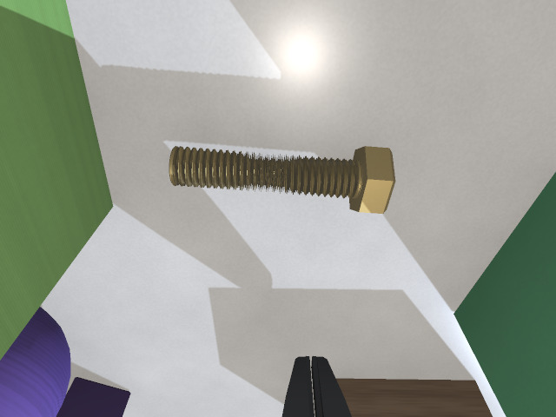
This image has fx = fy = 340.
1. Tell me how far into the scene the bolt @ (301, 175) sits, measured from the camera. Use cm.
7.9
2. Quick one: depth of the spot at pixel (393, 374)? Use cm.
14.8
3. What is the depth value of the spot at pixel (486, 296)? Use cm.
10.9
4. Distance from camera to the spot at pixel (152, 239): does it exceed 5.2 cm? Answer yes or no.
Yes
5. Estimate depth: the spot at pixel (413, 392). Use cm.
14.5
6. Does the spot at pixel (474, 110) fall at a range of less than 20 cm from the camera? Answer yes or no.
Yes
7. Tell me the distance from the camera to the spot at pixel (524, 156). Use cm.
8.9
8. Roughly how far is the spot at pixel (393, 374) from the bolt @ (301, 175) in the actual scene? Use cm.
11.5
